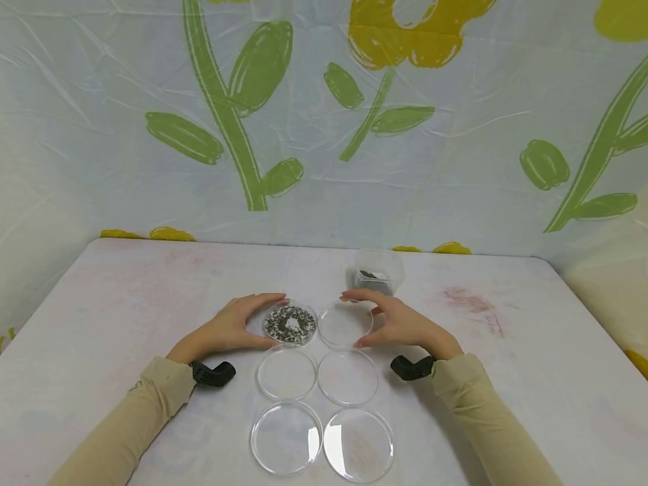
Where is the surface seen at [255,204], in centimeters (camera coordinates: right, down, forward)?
(-13.3, -8.2, 60.5)

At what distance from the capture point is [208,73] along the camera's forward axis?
1.424 ft

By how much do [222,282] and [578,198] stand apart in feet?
2.287

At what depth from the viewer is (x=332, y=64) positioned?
426 millimetres

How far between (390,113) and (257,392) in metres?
0.490

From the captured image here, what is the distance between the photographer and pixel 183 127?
480 mm

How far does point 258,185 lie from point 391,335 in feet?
1.176

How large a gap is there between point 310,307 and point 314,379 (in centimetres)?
13.8

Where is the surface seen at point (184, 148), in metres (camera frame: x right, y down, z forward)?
(-0.226, -0.168, 0.507)

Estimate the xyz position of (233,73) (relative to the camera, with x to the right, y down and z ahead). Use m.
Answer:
(-0.126, -0.258, 0.436)

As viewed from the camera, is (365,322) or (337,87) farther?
(365,322)

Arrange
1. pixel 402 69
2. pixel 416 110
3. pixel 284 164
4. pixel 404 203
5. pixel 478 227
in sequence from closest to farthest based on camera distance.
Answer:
1. pixel 402 69
2. pixel 416 110
3. pixel 284 164
4. pixel 404 203
5. pixel 478 227

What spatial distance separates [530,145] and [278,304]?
524 mm

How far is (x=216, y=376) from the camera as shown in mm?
434

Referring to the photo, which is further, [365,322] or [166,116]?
[365,322]

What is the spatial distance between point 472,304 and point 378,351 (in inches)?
9.13

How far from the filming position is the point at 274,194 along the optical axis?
0.586 m

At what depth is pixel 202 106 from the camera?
1.520ft

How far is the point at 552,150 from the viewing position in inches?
21.28

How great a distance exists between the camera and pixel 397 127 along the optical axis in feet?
1.627

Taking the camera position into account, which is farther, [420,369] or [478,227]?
[478,227]

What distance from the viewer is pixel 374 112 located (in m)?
0.474

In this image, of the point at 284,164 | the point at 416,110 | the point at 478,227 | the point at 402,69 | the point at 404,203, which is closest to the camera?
the point at 402,69
